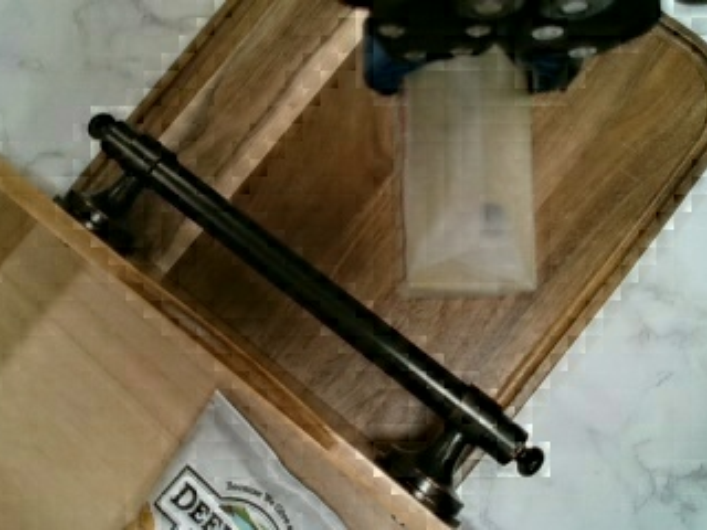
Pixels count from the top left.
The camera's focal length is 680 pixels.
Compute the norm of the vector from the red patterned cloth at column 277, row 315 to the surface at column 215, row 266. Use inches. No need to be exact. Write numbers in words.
not visible
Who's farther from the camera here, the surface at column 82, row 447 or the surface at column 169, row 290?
the surface at column 82, row 447
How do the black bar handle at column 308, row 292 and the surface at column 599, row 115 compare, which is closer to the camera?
the black bar handle at column 308, row 292
